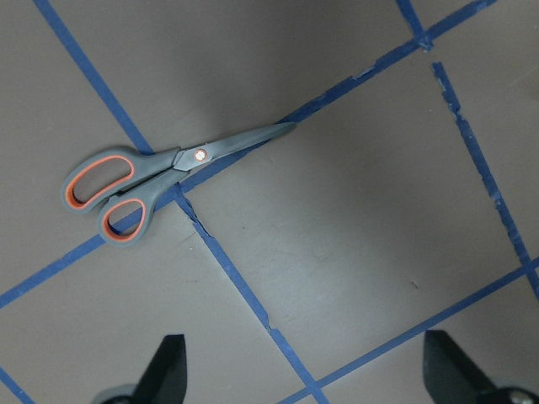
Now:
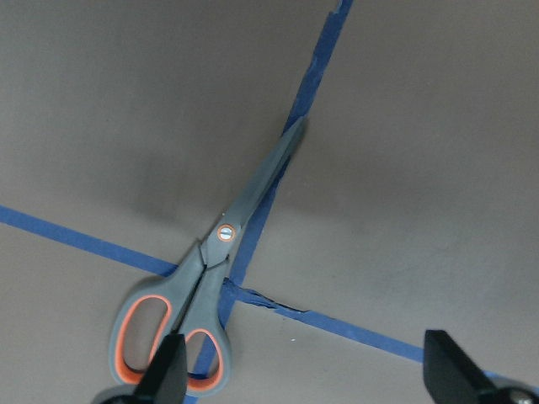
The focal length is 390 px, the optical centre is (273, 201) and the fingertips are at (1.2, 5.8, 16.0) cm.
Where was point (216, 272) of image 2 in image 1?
[176, 174]
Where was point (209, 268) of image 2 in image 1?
[174, 168]
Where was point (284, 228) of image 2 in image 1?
[235, 178]
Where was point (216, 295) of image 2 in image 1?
[165, 187]
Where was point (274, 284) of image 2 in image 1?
[204, 207]
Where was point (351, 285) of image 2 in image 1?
[249, 240]
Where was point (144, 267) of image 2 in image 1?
[133, 139]
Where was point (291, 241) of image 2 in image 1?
[234, 189]
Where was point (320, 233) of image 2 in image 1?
[254, 196]
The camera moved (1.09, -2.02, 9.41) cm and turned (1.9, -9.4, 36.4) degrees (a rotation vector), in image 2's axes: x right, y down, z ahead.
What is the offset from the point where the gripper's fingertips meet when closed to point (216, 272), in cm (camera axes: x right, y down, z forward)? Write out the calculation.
In image 1: (176, 174)
Lens distortion: small
Without the rotation = (176, 174) rotated by (-1.9, 9.4, -36.4) degrees = (244, 228)
Parallax in y = 228 − 272 = -44 px
Pixels from centre = 228 − 201 = 27 px
Depth = (focal length × move down − pixels from centre × move ahead) / parallax = (390 × (-2.02) − 27 × 9.41) / (-44) = (-787.8 − 254.07) / (-44) = -1041.87 / (-44) = 23.7 cm
Right of the camera = (x − centre x) × depth / focal length = (216 − 273) × 23.7 / 390 = -3.5 cm
Down from the camera = (y − centre y) × depth / focal length = (272 − 201) × 23.7 / 390 = 4.3 cm
From the fingertips = (right, down, depth) − fingertips = (-3.5, 4.3, 23.7) − (1.2, 5.8, 16.0) = (-4.7, -1.5, 7.7) cm
Would closing now pinch that exact spot? no
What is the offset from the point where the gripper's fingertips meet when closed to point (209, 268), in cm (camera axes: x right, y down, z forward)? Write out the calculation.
In image 1: (174, 168)
Lens distortion: small
Without the rotation = (174, 168) rotated by (-1.9, 9.4, -36.4) degrees = (240, 225)
Parallax in y = 225 − 268 = -43 px
Pixels from centre = 225 − 201 = 24 px
Depth = (focal length × move down − pixels from centre × move ahead) / parallax = (390 × (-2.02) − 24 × 9.41) / (-43) = (-787.8 − 225.84) / (-43) = -1013.64 / (-43) = 23.6 cm
Right of the camera = (x − centre x) × depth / focal length = (209 − 273) × 23.6 / 390 = -3.9 cm
Down from the camera = (y − centre y) × depth / focal length = (268 − 201) × 23.6 / 390 = 4.1 cm
From the fingertips = (right, down, depth) − fingertips = (-3.9, 4.1, 23.6) − (1.2, 5.8, 16.0) = (-5.1, -1.7, 7.6) cm
Would closing now pinch that exact spot? no
